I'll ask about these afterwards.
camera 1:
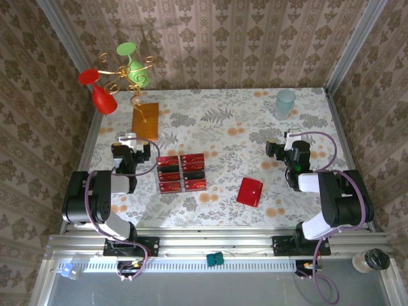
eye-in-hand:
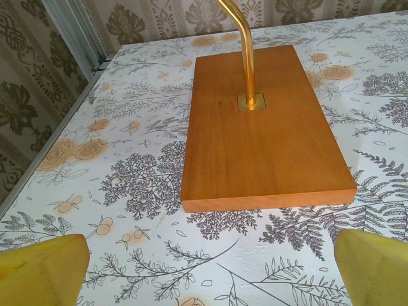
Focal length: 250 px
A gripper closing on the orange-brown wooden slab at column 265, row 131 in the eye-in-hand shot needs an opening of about twelve centimetres.
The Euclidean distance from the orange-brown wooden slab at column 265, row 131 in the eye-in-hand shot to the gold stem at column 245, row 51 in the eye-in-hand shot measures seven centimetres.
